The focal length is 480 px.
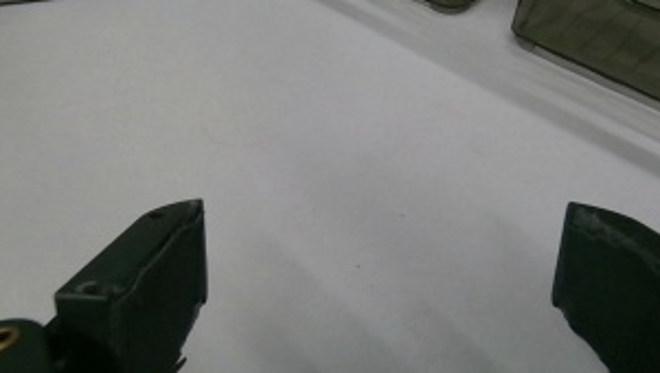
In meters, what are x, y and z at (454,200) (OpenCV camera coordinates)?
(0.040, 0.005, 0.152)

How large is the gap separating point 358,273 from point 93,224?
0.297 ft

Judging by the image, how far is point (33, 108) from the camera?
0.660ft

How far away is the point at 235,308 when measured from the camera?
0.14 m

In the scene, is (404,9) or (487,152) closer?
(487,152)

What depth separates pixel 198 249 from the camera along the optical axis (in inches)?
3.39

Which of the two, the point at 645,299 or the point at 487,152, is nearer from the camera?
the point at 645,299

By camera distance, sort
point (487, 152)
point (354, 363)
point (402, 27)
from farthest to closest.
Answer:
1. point (402, 27)
2. point (487, 152)
3. point (354, 363)

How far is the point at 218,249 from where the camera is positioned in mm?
148

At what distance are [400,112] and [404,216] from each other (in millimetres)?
47

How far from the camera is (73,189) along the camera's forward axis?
17.0cm

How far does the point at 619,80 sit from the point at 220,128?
0.492 ft

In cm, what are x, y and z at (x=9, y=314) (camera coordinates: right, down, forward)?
(-9.5, 3.8, 14.0)

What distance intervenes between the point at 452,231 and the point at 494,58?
0.09 m

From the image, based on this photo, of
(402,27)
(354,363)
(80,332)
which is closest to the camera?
(80,332)

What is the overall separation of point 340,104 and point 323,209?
50mm

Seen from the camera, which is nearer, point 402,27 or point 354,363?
point 354,363

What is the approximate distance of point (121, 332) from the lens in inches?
2.40

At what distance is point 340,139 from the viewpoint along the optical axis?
6.81 inches

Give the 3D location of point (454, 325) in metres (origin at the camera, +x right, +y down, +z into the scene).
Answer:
(0.033, 0.037, 0.126)

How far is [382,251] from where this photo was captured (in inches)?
5.59

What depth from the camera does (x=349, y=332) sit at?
5.02 inches
